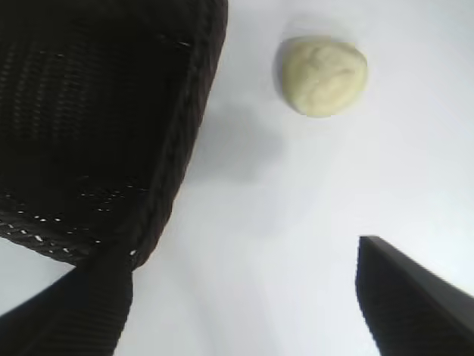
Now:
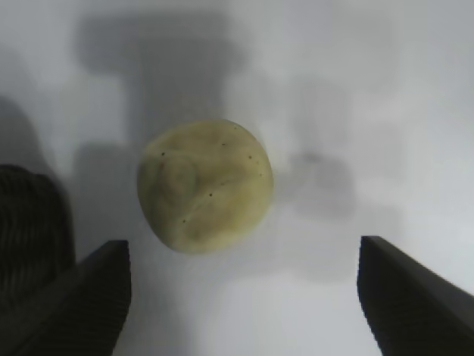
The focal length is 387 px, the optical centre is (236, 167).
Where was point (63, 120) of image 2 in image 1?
[245, 18]
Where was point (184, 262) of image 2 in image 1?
[298, 127]
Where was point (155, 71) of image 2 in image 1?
[316, 6]
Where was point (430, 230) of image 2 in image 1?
[451, 144]
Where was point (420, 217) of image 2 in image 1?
[448, 135]
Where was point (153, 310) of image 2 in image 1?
[268, 151]
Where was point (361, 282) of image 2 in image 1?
on the gripper
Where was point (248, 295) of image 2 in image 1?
[332, 156]
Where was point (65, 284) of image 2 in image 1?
on the gripper
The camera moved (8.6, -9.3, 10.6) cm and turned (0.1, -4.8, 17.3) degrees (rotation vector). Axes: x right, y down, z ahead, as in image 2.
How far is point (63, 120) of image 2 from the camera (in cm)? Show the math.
Match in image 1: (245, 18)
Lens distortion: small
Corrected for the turn = (245, 18) rotated by (-0.1, 4.8, -17.3) degrees = (232, 18)
Parallax in x = 232 - 63 = 169 px
Pixels from centre = 232 - 236 = -4 px
Depth = (focal length * move right - pixels from centre * move ahead) / parallax = (387 * 8.6 - (-4) * 10.6) / 169 = (3328.2 - (-42.4)) / 169 = 3370.6 / 169 = 19.9 cm
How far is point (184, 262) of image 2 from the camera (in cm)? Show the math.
Match in image 1: (298, 127)
Lens distortion: small
Corrected for the turn = (298, 127) rotated by (-0.1, 4.8, -17.3) degrees = (316, 105)
Parallax in y = 105 - 262 = -157 px
Pixels from centre = 105 - 167 = -62 px
Depth = (focal length * move down - pixels from centre * move ahead) / parallax = (387 * (-9.3) - (-62) * 10.6) / (-157) = (-3599.1 - (-657.2)) / (-157) = -2941.9 / (-157) = 18.7 cm
